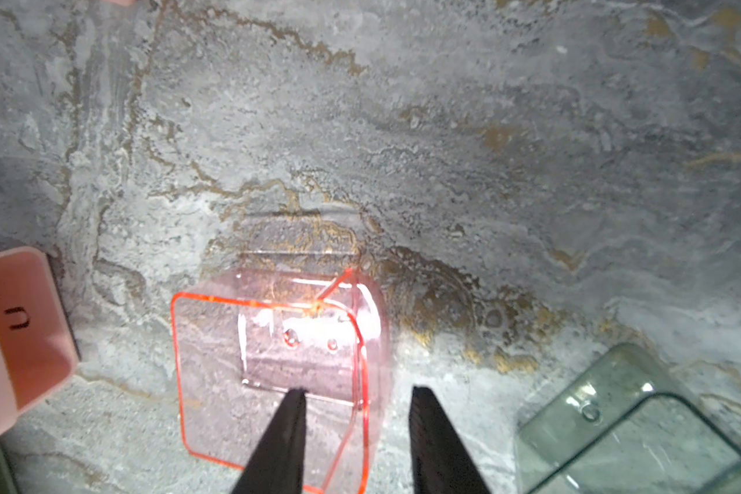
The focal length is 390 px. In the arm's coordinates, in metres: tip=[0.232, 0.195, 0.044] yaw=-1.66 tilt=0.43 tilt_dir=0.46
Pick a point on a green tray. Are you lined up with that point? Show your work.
Green tray: pixel (636, 451)
Spot straight below the gripper: (391, 339)
Error right in the picture ≈ 0.076 m
Error up in the picture ≈ -0.025 m
Picture right, in the arm's axes = (cos(yaw), sin(yaw)) = (cos(-1.66), sin(-1.66)) = (-0.089, -0.996)
Picture up, in the arm's axes = (-sin(yaw), cos(yaw)) = (0.996, -0.089)
Move = error right × picture right + error up × picture up = 0.076 × (-0.089, -0.996) + (-0.025) × (0.996, -0.089) = (-0.032, -0.073) m
New position = tip + move = (0.232, 0.195) + (-0.032, -0.073) = (0.200, 0.122) m
Length of the move = √((-0.032)² + (-0.073)²) = 0.080 m
Lined up (within 0.02 m)? 0.080 ≥ 0.02, so no
